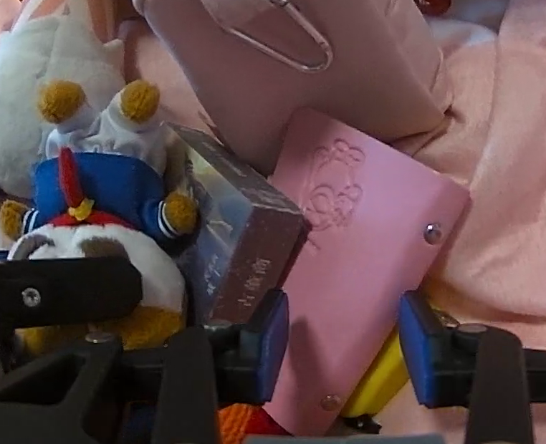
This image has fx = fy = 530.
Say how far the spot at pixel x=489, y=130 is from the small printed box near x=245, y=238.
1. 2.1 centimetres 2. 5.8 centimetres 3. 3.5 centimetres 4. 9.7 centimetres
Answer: 4
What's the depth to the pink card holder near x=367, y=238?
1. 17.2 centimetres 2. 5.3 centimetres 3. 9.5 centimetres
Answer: 1
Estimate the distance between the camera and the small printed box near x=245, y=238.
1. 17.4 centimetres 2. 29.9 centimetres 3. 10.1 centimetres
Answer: 1
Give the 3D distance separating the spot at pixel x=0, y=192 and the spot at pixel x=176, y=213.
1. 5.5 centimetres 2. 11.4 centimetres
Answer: 2
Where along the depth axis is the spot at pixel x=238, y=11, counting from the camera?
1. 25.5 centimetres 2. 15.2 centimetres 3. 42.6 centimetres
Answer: 2
